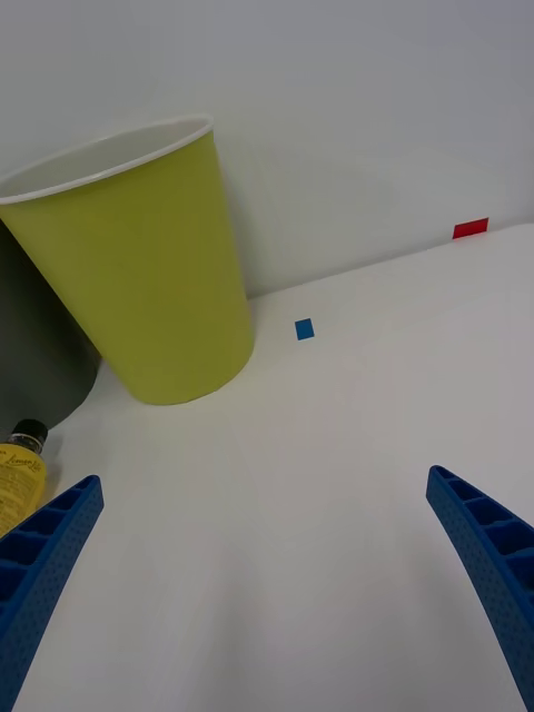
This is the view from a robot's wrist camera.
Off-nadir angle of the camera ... 54°
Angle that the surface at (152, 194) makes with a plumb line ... 12°
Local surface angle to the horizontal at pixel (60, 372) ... 86°
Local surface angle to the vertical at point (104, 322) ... 6°
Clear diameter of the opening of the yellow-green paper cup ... 0.182m
